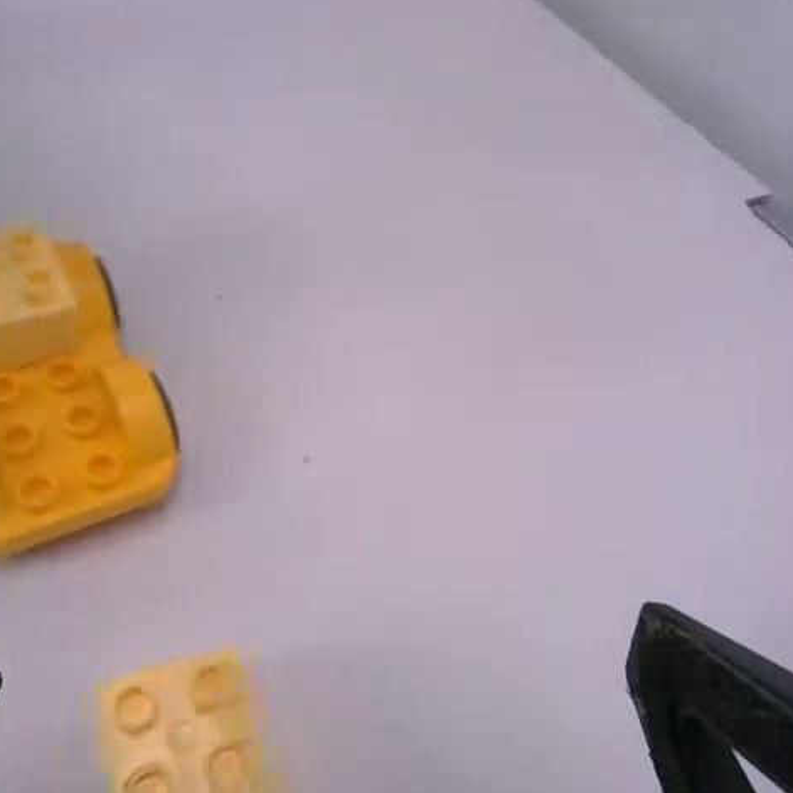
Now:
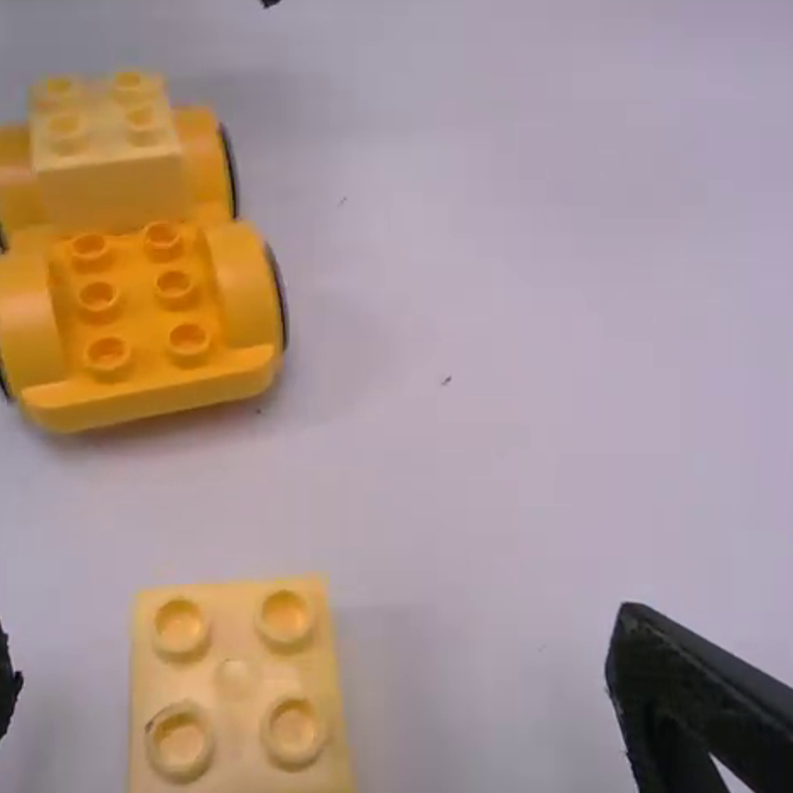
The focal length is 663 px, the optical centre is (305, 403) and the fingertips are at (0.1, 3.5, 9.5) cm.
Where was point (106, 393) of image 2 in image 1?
[41, 522]
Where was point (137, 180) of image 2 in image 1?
[38, 331]
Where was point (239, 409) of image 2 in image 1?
[145, 505]
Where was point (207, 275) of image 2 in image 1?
[108, 406]
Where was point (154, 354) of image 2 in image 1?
[75, 482]
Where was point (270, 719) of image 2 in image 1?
[210, 765]
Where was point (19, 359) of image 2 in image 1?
out of view
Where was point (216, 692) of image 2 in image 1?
[169, 750]
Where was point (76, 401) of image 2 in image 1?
[17, 532]
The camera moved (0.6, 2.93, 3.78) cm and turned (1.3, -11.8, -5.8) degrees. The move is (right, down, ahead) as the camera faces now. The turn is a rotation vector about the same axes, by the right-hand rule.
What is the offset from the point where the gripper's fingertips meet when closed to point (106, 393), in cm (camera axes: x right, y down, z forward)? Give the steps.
In image 1: (41, 522)
Lens distortion: small
With the camera's turn undone = (41, 522) rotated by (-1.3, 11.8, 5.8) degrees = (178, 511)
Shift in y = 511 - 393 = 118 px
Pixels from centre = 511 - 403 = 108 px
Depth = (focal length * move down - pixels from centre * move ahead) / shift = (663 * 2.93 - 108 * 3.78) / 118 = (1942.59 - 408.24) / 118 = 1534.35 / 118 = 13.0 cm
Right of the camera = (x - centre x) * depth / focal length = (106 - 305) * 13.0 / 663 = -3.9 cm
Down from the camera = (y - centre y) * depth / focal length = (393 - 403) * 13.0 / 663 = -0.2 cm
From the fingertips = (right, down, depth) - fingertips = (-3.9, -0.2, 13.0) - (0.1, 3.5, 9.5) = (-4.0, -3.7, 3.5) cm
Between the fingers? no
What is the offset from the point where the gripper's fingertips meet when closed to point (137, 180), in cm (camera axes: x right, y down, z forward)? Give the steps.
In image 1: (38, 331)
Lens distortion: small
With the camera's turn undone = (38, 331) rotated by (-1.3, 11.8, 5.8) degrees = (194, 331)
Shift in y = 331 - 180 = 151 px
Pixels from centre = 331 - 403 = -72 px
Depth = (focal length * move down - pixels from centre * move ahead) / shift = (663 * 2.93 - (-72) * 3.78) / 151 = (1942.59 - (-272.16)) / 151 = 2214.75 / 151 = 14.7 cm
Right of the camera = (x - centre x) * depth / focal length = (137 - 305) * 14.7 / 663 = -3.7 cm
Down from the camera = (y - centre y) * depth / focal length = (180 - 403) * 14.7 / 663 = -4.9 cm
From the fingertips = (right, down, depth) - fingertips = (-3.7, -4.9, 14.7) - (0.1, 3.5, 9.5) = (-3.8, -8.4, 5.2) cm
Between the fingers? no
